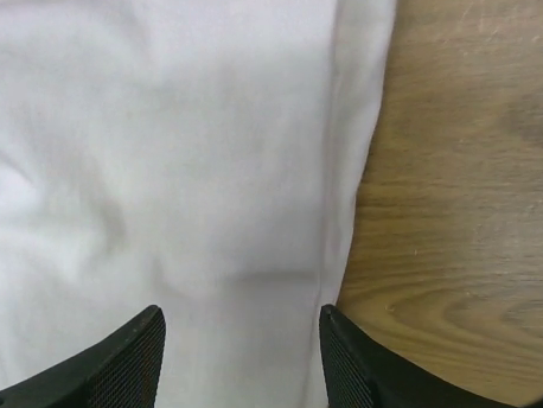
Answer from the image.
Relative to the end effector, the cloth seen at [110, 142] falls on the left.
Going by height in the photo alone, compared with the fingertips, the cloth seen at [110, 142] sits higher.
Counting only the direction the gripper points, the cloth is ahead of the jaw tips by 5 cm.
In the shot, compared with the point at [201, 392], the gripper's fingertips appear higher.
